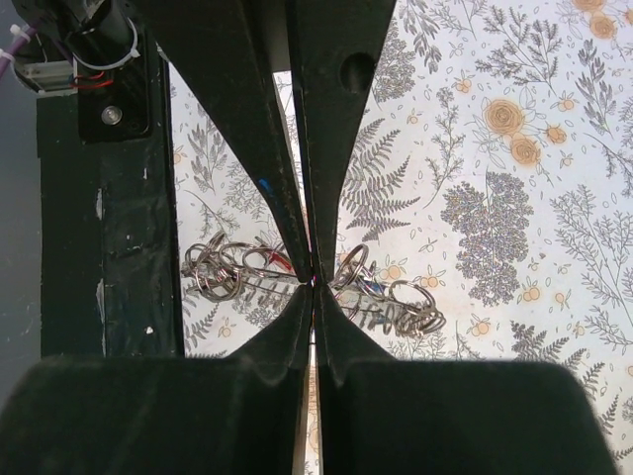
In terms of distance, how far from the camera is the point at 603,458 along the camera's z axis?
0.03 m

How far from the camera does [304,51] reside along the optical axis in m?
0.08

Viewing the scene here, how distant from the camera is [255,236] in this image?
365 mm

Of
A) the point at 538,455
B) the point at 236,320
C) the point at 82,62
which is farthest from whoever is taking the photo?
the point at 82,62

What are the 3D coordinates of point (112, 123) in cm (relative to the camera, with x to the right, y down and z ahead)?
(-20.1, -11.7, 37.9)

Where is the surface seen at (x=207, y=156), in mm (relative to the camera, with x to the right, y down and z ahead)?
(-107, -83, 379)

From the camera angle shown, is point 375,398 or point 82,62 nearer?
point 375,398

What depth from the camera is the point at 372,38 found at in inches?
3.14

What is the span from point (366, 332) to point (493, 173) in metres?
0.20

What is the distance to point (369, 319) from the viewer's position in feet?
1.16

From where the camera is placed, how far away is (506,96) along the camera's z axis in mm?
398

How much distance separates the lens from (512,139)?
38.9 centimetres

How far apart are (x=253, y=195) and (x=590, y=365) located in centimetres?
34.6

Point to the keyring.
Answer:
(401, 307)

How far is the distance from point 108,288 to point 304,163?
31.8 centimetres

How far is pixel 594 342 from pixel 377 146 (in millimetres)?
271

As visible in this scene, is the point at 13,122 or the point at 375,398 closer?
the point at 375,398

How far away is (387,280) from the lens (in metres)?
0.36
